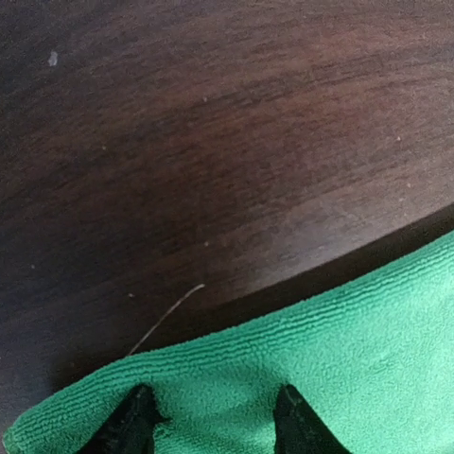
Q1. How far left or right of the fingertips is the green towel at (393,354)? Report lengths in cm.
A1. 6.3 cm right.

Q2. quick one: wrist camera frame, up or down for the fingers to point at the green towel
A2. Up.

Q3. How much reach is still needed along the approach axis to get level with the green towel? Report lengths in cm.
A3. ~0.6 cm.

